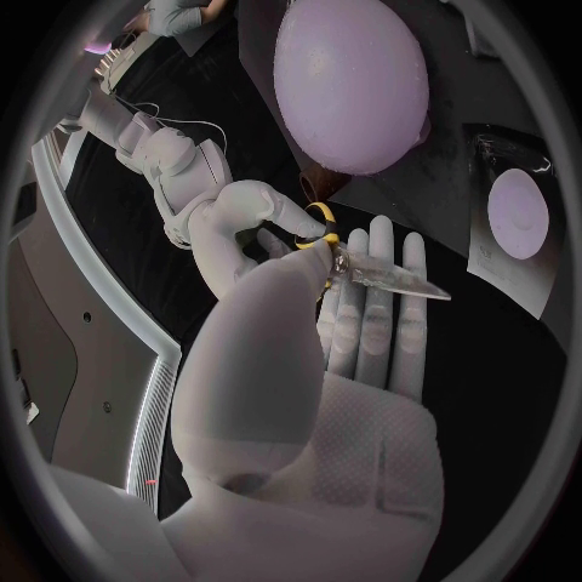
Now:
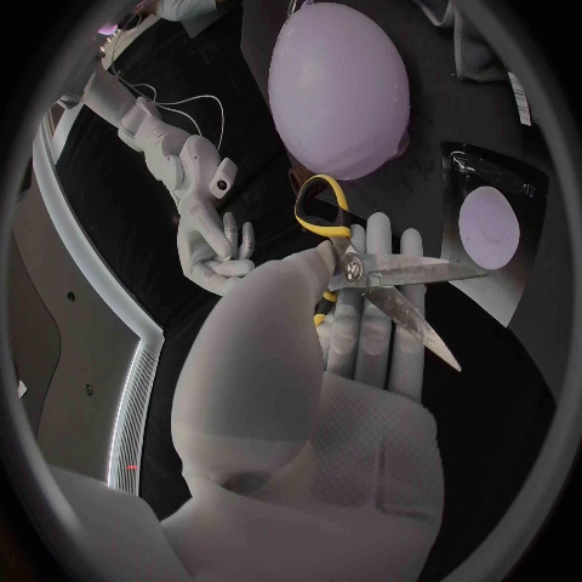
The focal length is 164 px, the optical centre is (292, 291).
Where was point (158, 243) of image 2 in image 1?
[171, 259]
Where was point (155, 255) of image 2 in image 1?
[170, 271]
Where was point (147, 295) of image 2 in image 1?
[163, 311]
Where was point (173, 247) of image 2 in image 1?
[189, 261]
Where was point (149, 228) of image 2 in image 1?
[162, 246]
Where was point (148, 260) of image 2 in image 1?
[163, 276]
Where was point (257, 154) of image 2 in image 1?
[265, 163]
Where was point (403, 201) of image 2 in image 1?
[425, 193]
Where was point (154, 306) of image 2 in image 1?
[171, 321]
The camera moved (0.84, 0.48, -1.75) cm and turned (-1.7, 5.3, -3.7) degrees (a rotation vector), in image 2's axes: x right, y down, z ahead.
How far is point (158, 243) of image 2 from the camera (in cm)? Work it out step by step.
In image 1: (171, 259)
Lens distortion: too large to triangulate
Depth ≈ 101.4 cm
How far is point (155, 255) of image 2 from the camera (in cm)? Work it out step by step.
In image 1: (170, 271)
Lens distortion: too large to triangulate
Depth ≈ 104.1 cm
